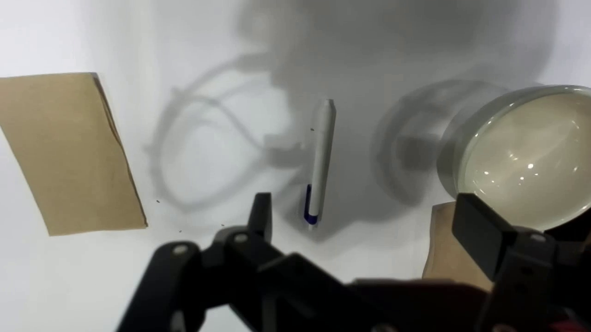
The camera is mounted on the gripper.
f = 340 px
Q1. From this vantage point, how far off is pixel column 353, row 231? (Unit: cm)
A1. 37.3

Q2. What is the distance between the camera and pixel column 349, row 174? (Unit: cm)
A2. 34.2

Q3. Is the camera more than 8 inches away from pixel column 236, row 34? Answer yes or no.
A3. yes

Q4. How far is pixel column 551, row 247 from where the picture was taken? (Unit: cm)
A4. 11.1

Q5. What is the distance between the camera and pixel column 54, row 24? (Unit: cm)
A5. 27.1

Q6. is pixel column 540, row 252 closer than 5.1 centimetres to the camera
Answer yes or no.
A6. no

